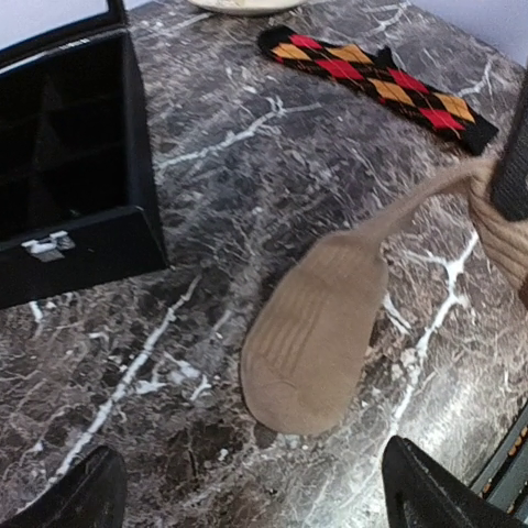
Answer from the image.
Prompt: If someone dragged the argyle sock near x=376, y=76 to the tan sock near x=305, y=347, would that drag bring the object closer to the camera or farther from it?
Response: Closer

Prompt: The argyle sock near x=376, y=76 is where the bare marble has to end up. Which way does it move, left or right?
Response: Right

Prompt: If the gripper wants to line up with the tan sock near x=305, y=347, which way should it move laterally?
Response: Right

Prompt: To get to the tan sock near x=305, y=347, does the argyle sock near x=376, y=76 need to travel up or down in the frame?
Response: Down

